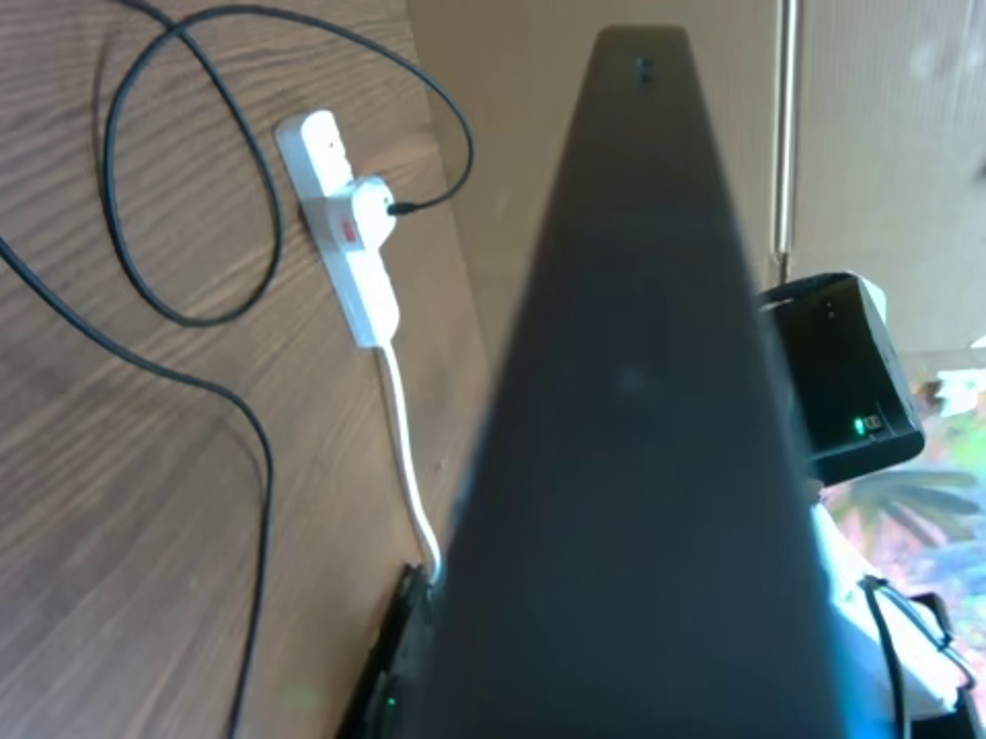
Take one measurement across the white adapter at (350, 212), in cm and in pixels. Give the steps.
Real size ≈ 20.2 cm
Endpoints: (312, 111), (395, 328)
Apparent size = √((395 - 312)² + (328 - 111)²) = 232 px
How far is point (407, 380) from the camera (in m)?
0.723
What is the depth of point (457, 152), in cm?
86.9
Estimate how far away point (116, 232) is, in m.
0.351
